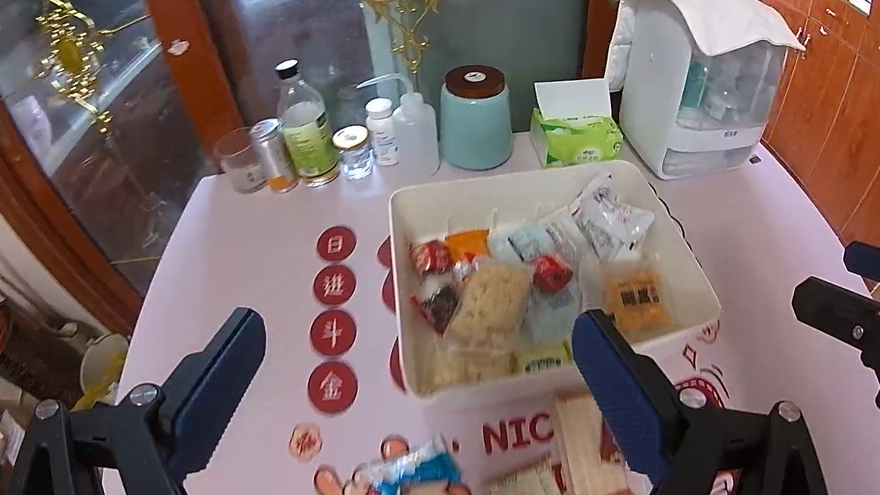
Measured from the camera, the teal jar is 51.8 cm away.
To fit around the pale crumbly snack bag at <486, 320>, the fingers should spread 6.2 cm.
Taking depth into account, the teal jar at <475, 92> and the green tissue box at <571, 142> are 16.0 cm apart.
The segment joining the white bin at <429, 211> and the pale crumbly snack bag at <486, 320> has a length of 16.5 cm.
